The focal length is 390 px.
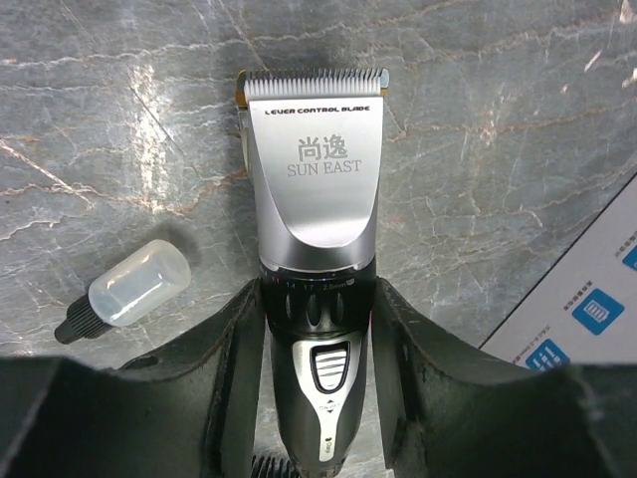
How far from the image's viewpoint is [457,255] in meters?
0.173

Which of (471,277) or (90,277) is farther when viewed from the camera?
(471,277)

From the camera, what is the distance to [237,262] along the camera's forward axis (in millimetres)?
156

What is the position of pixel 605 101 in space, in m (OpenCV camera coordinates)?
(0.111, -0.055, 0.152)

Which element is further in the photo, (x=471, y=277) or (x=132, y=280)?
(x=471, y=277)

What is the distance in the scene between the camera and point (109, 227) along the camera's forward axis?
14.1 centimetres

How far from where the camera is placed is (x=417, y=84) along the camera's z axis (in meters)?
0.137

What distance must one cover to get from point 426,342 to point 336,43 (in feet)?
0.320

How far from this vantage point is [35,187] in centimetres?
13.1

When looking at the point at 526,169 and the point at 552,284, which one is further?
the point at 552,284

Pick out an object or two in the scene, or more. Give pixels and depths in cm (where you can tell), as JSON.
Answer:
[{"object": "small clear bottle", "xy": [134, 289]}, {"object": "black-and-silver clipper", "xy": [314, 189], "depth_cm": 11.3}]

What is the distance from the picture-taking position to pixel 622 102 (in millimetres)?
153

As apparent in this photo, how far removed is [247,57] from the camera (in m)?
0.124

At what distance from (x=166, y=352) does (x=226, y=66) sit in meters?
0.090

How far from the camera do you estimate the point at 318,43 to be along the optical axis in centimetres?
12.6

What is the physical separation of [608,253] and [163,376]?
17.9cm

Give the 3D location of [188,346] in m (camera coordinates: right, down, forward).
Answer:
(-0.030, 0.023, 0.085)

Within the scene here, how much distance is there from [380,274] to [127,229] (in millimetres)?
102
